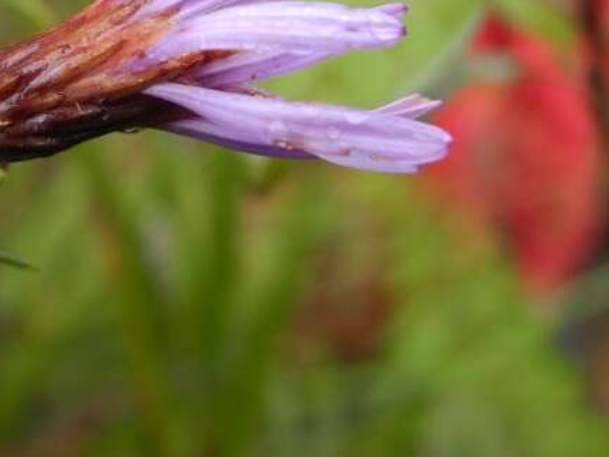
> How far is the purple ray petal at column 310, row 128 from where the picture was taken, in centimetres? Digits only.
7.8
